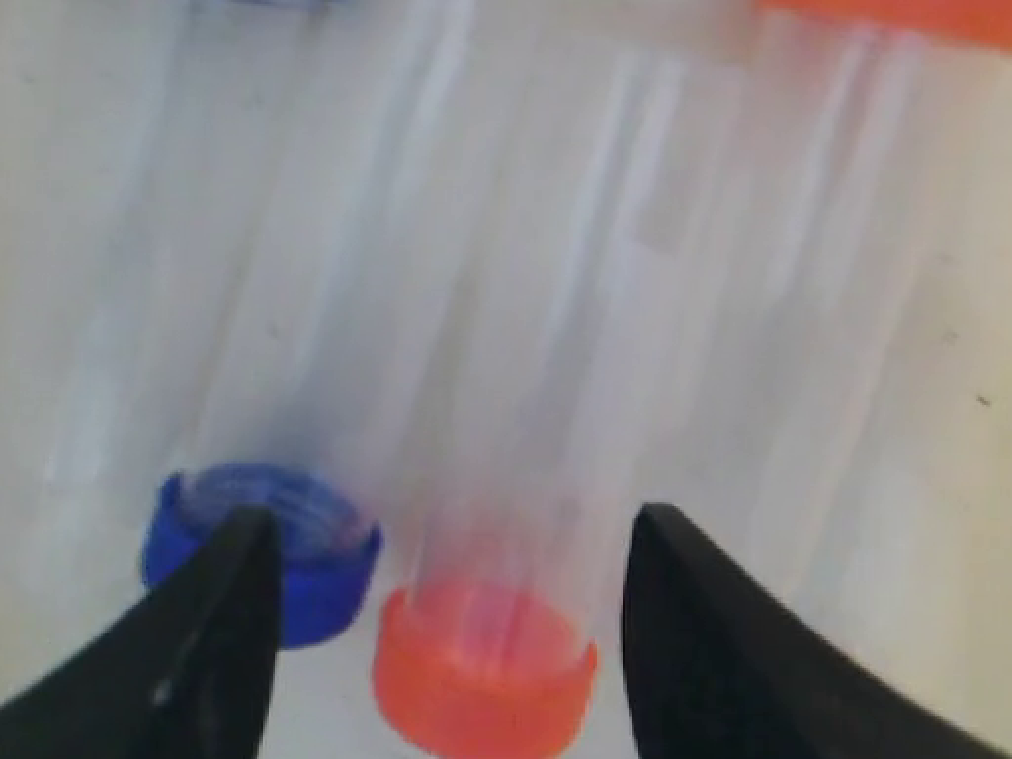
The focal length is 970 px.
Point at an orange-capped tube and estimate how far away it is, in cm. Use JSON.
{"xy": [481, 674], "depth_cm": 14.8}
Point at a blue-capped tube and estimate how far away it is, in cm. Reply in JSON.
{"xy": [301, 568], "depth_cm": 14.3}
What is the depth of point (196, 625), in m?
0.087
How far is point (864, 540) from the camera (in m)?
0.167
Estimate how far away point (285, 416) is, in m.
0.167
